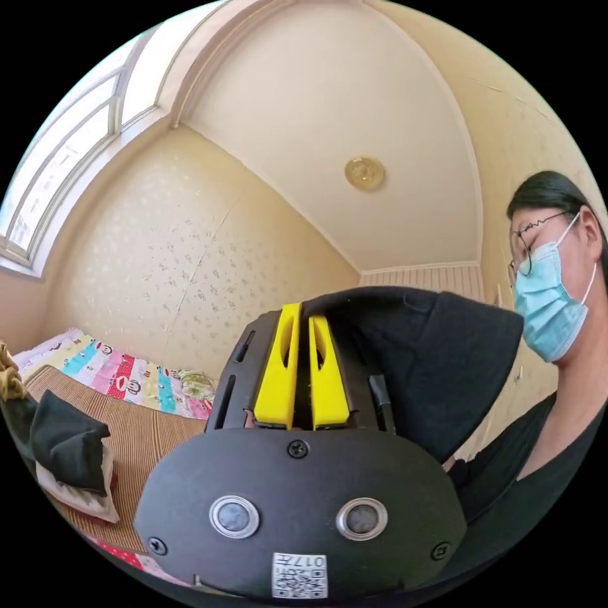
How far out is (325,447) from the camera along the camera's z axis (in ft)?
0.15

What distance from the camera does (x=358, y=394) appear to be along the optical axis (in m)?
0.07

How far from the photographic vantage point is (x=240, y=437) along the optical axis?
0.158 feet

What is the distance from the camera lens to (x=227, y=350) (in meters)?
1.69

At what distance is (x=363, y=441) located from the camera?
48 mm

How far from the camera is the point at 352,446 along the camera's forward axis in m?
0.05

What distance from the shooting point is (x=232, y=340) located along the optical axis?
173.0 centimetres
